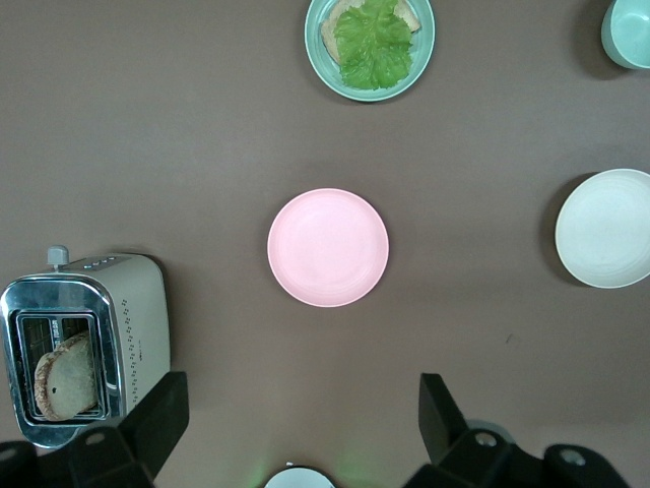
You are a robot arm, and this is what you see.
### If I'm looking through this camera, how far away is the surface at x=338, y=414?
0.719 m

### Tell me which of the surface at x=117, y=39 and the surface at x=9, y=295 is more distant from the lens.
the surface at x=117, y=39

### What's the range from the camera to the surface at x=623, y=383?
0.710 m

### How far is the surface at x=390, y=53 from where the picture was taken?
0.595 m

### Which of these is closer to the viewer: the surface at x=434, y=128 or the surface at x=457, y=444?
the surface at x=457, y=444

